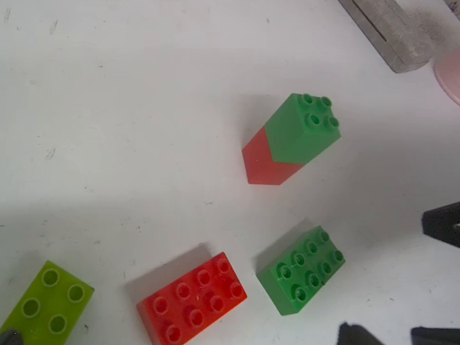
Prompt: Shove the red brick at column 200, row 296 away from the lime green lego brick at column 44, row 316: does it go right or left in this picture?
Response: right

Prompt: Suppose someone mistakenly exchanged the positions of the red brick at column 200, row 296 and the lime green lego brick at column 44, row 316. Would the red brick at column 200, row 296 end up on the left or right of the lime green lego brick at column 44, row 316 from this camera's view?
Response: left

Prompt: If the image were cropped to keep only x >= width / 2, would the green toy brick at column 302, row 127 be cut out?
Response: no

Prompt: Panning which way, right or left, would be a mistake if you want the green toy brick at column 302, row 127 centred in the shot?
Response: left

